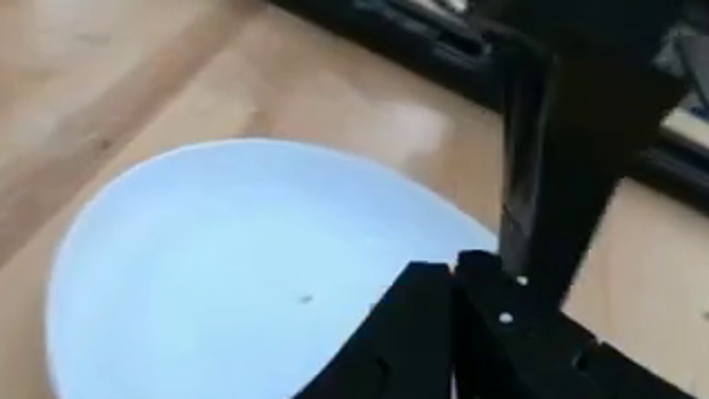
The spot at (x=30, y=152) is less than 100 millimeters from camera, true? no
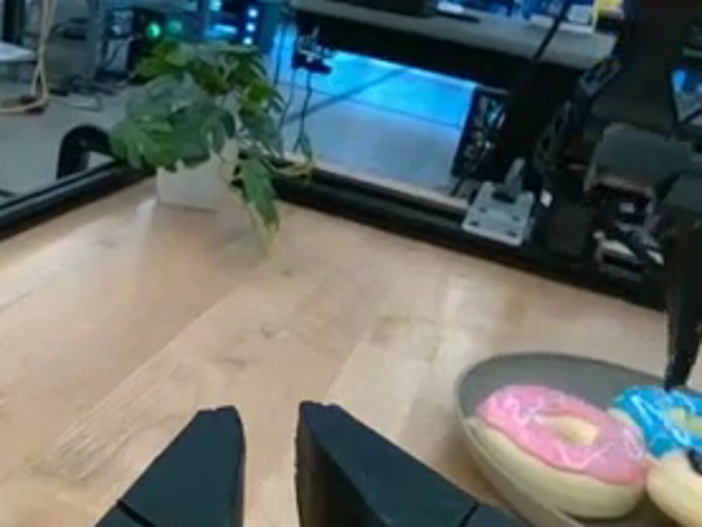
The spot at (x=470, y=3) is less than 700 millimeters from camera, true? no
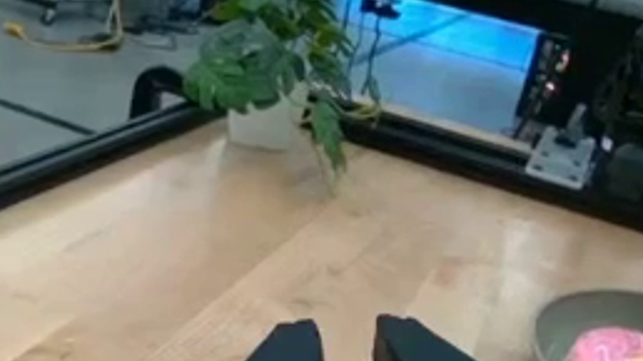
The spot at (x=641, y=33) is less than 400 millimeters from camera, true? no
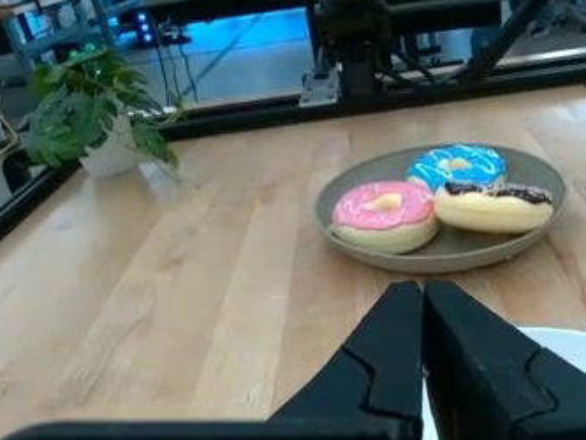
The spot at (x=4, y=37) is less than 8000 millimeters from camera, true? yes
